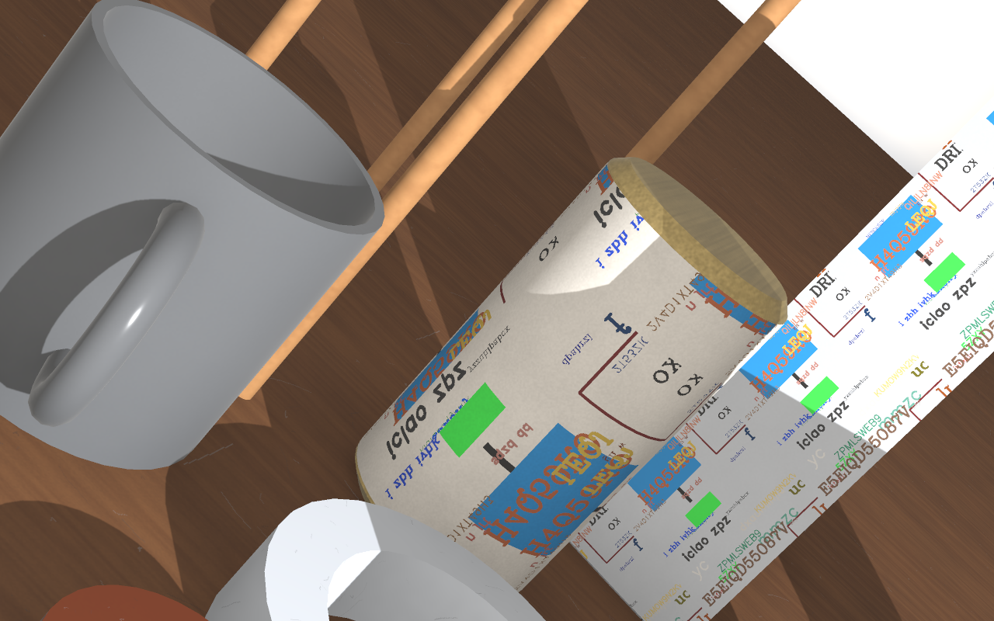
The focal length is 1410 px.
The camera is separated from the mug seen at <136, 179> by 0.30 meters.
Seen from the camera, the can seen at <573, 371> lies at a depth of 0.37 meters.
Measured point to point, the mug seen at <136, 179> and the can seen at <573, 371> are 0.13 meters apart.
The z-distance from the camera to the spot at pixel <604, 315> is 0.37 meters.
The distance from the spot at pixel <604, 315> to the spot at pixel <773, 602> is 0.25 meters.
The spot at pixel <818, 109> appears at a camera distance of 3.78 meters.
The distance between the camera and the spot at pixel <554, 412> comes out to 0.38 meters.
